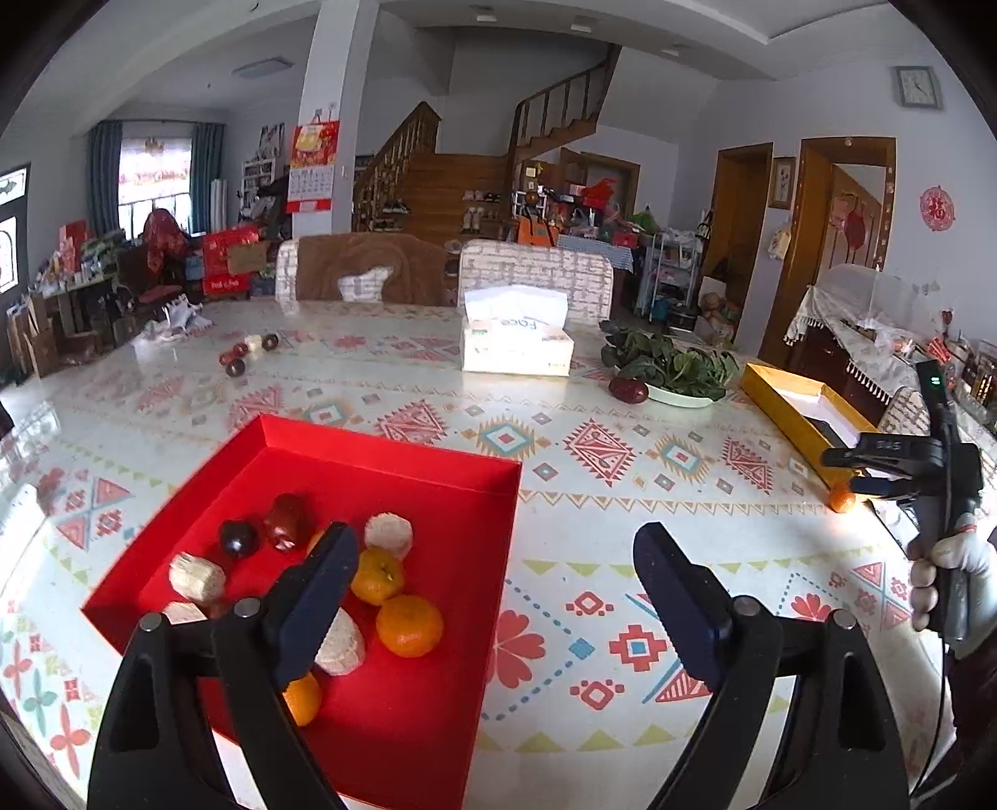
The real width of the tissue box located at (514,344) is roughly 0.070 meters.
Lengthwise, the tissue box located at (514,344) comes in at around 0.142 meters.
Of the red fruit located at (631,392) and the red tray located at (392,729), the one nearer the lens is the red tray.
Seen from the camera, the tissue box located at (514,344) lies at a depth of 0.467 meters.
The yellow box located at (763,384) lies at roughly 0.496 meters from the camera.
